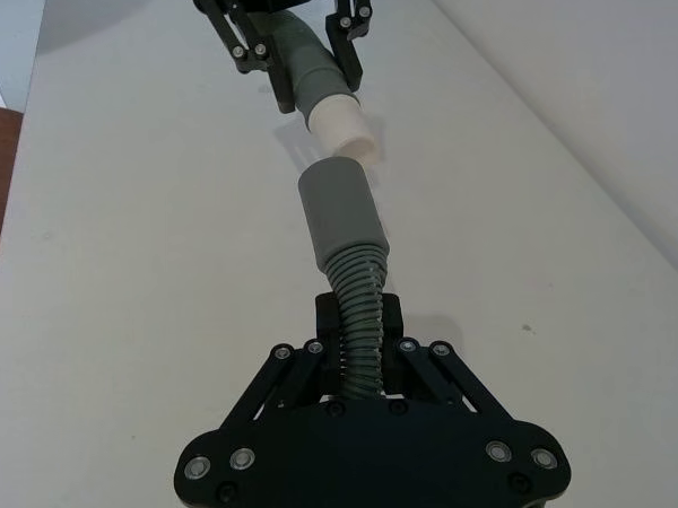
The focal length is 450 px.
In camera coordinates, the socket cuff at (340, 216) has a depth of 6.7 in.
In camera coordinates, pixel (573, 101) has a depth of 18.9 in.
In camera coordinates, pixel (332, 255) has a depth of 6.6 in.
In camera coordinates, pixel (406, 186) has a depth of 16.3 in.
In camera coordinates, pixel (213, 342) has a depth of 10.7 in.
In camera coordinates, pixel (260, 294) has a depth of 11.8 in.
